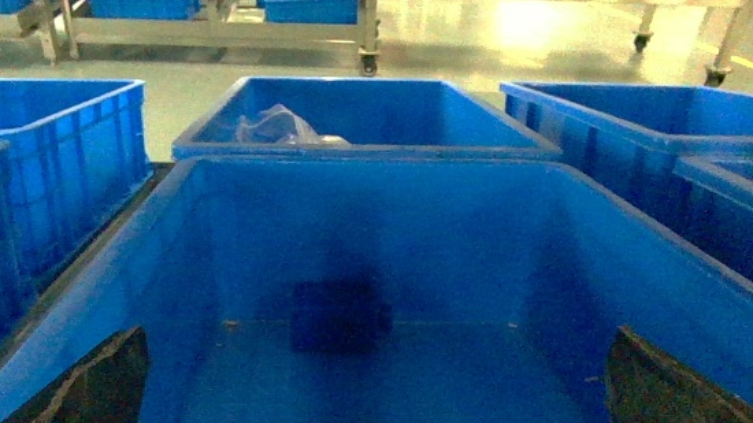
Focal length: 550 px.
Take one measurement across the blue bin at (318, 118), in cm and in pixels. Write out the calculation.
Physical size ≈ 34.3 cm
Edge pixels: (203, 118), (511, 119)
Size in pixels = √((511 - 203)² + (119 - 118)²) = 308 px
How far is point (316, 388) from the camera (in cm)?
43.5
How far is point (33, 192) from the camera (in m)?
0.570
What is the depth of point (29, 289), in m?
0.540
